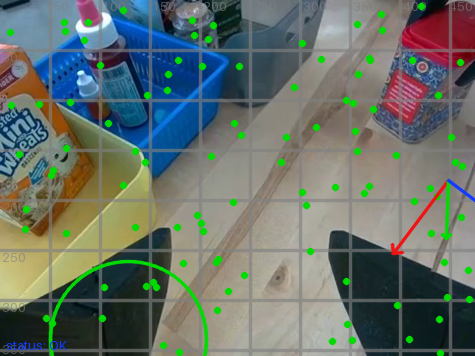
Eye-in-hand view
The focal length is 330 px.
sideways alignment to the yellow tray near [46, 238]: 146 millimetres to the left.
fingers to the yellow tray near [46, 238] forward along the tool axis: 127 millimetres.
